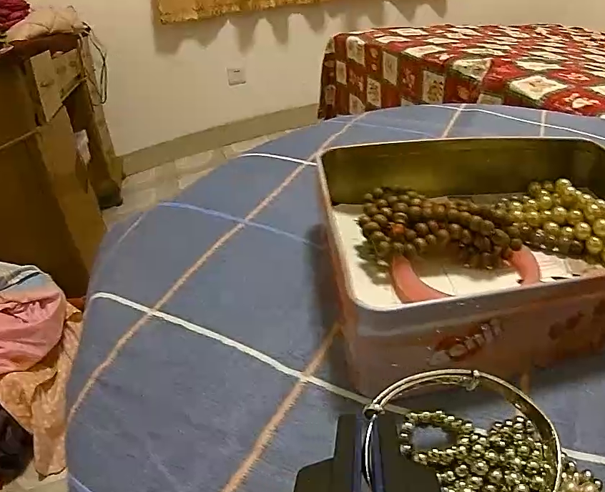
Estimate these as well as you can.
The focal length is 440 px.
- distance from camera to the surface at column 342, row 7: 82.3 inches.
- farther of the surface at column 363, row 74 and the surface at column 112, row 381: The surface at column 363, row 74.
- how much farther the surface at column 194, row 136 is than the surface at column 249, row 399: 80.2 inches.
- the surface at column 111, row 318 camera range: 8.7 inches.
